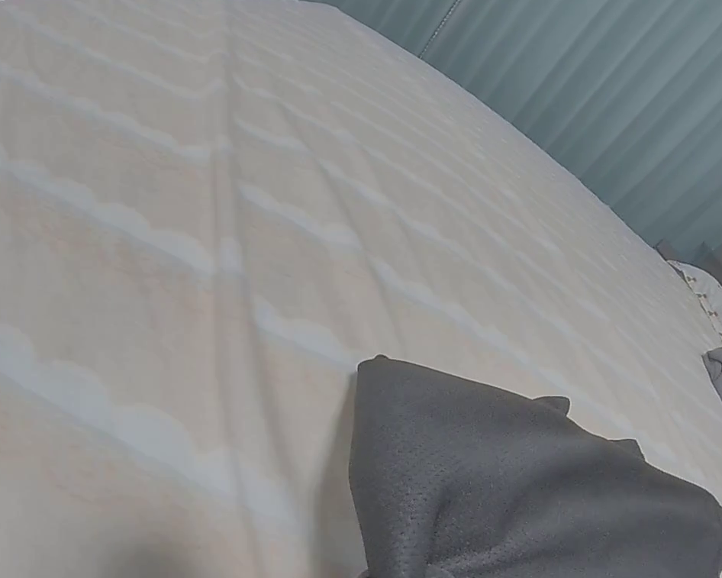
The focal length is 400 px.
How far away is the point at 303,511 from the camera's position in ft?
0.348

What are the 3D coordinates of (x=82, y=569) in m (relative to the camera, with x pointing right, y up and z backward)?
(-0.070, -0.063, -0.069)

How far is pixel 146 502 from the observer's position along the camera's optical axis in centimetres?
8.9

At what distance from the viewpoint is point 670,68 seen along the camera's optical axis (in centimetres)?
114.9

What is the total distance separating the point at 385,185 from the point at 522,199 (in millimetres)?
288

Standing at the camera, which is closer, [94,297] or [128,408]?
[128,408]

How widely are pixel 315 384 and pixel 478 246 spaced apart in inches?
8.76

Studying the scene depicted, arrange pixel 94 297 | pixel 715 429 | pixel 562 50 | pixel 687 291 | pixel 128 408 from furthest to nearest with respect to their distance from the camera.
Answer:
pixel 562 50 → pixel 687 291 → pixel 715 429 → pixel 94 297 → pixel 128 408

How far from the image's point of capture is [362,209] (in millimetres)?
263

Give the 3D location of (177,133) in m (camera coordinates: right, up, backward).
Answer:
(-0.108, 0.094, -0.224)

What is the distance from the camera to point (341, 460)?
12.5 cm

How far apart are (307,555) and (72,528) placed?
0.064 m

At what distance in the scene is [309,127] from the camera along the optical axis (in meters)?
0.318

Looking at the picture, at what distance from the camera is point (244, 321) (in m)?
0.151

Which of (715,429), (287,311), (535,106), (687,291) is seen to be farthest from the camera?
(535,106)

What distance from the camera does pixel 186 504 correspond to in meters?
0.094

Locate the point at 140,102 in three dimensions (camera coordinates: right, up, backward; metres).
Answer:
(-0.139, 0.122, -0.232)

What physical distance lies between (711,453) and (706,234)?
169.2 centimetres

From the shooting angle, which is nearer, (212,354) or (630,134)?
(212,354)

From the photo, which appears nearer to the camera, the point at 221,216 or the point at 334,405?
the point at 334,405

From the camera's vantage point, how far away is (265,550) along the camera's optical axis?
3.66 inches

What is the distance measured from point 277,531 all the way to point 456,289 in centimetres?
19.1

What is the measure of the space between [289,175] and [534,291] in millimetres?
219
